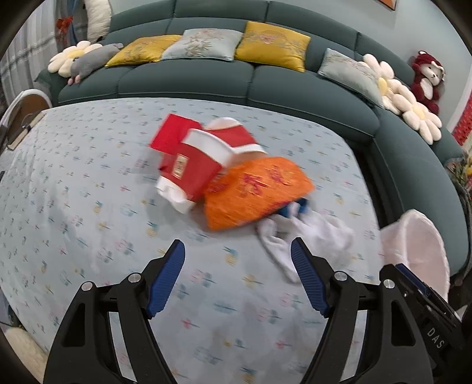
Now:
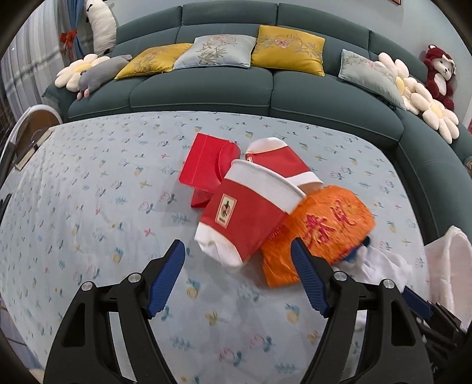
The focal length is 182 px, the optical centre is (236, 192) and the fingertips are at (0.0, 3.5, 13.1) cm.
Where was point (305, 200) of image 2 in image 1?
[245, 163]
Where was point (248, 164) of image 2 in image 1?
[199, 132]
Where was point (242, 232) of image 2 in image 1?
[189, 181]
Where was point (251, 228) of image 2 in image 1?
[196, 177]
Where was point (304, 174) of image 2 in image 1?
[250, 145]
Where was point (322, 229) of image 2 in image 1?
[256, 184]
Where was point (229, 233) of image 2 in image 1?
[181, 183]
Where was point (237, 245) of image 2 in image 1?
[186, 191]
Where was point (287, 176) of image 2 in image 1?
[235, 146]
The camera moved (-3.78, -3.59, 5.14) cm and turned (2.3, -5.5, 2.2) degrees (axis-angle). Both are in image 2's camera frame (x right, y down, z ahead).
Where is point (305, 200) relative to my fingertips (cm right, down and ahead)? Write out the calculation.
In image 1: (245, 163)
Lens distortion: too large to triangulate
Depth ≈ 17.7 cm
Right of the camera ≈ 7.1 cm
Down from the camera ≈ 0.9 cm
From the fingertips = (right, down, depth) − fingertips = (7.1, 0.9, 17.7) − (0.0, 3.5, 13.1) = (7.1, -2.6, 4.6) cm
Between the fingers? no
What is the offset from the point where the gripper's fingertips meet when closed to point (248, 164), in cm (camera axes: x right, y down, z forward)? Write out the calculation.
In image 1: (199, 132)
Lens distortion: too large to triangulate
Depth ≈ 14.9 cm
Right of the camera = (x − centre x) × depth ÷ focal length = (248 − 236) × 14.9 ÷ 182 = 1.0 cm
Down from the camera = (y − centre y) × depth ÷ focal length = (164 − 192) × 14.9 ÷ 182 = -2.3 cm
From the fingertips = (right, down, depth) − fingertips = (1.0, -2.3, 14.9) − (0.0, 3.5, 13.1) = (1.0, -5.8, 1.8) cm
Between the fingers? no
